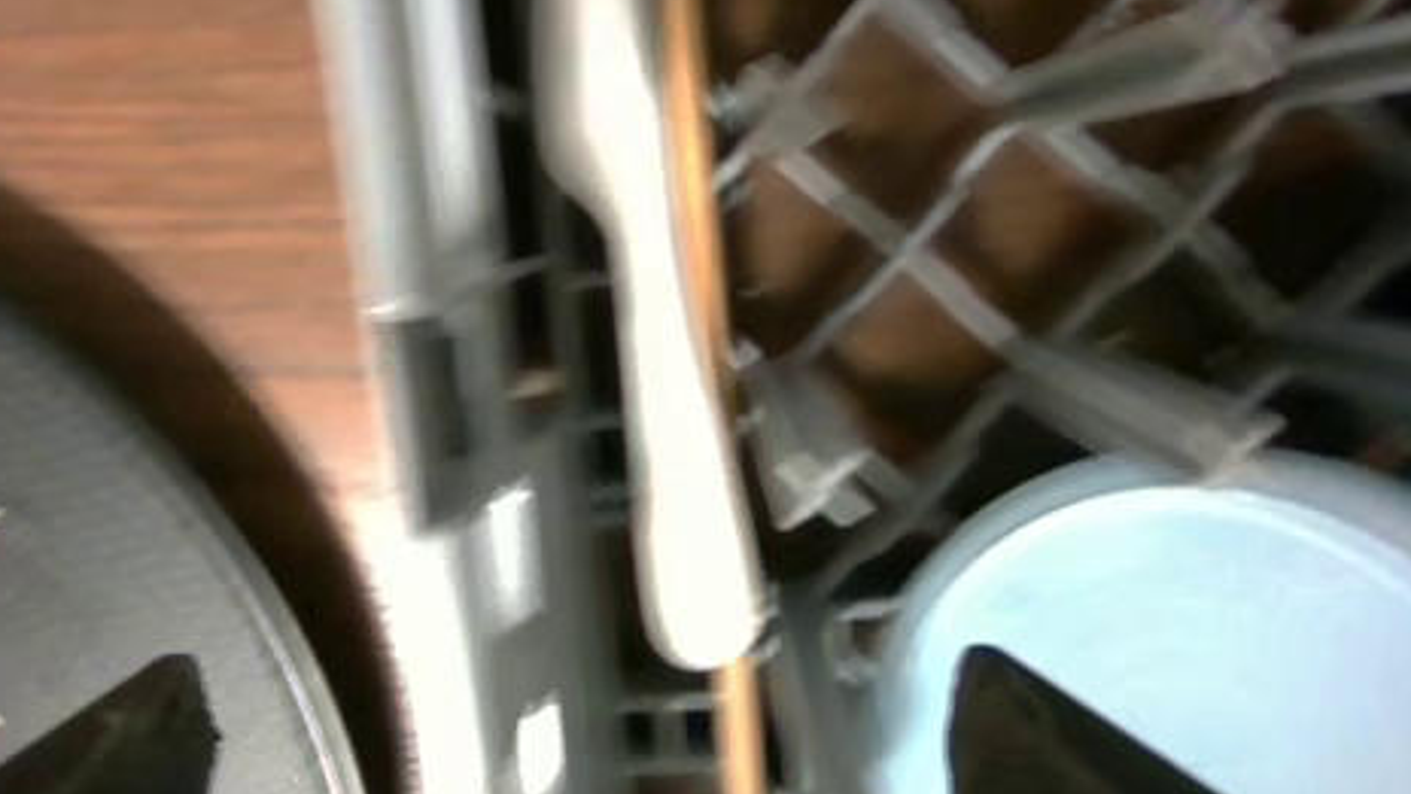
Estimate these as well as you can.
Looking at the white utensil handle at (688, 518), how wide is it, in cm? 2.1
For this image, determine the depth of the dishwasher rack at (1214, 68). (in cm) 12.5
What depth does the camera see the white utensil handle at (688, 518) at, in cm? 20.3
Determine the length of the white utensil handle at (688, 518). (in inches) 3.6
